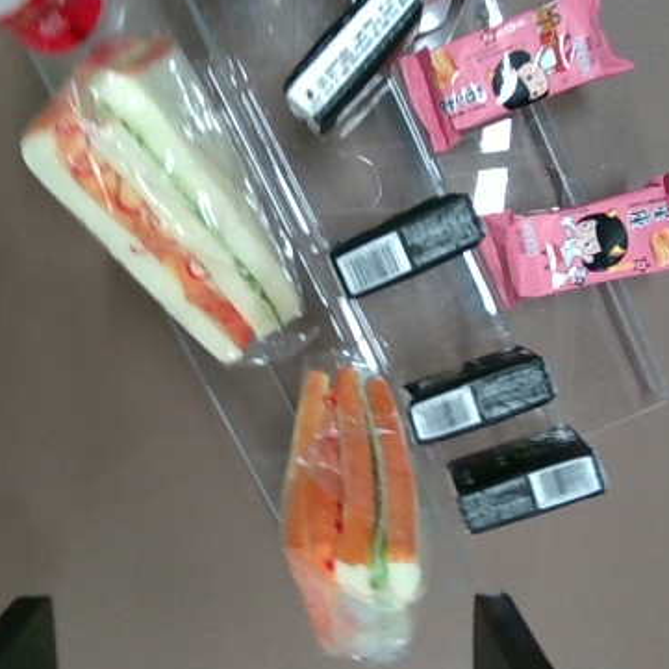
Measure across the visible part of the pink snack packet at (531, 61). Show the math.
True span ~ 11.1 cm
Edges: (415, 107), (603, 33)
Span in pixels = sqrt((603 - 415)**2 + (107 - 33)**2) = 202 px
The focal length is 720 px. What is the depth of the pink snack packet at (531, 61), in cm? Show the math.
Distance from the camera = focal length * true span / span in pixels = 720 * 11.1 / 202 = 39.6 cm
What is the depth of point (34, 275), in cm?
49.5
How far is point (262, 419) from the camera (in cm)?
50.8
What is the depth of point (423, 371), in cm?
49.4
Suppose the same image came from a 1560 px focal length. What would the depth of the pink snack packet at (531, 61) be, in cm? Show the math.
Distance from the camera = focal length * true span / span in pixels = 1560 * 11.1 / 202 = 85.7 cm
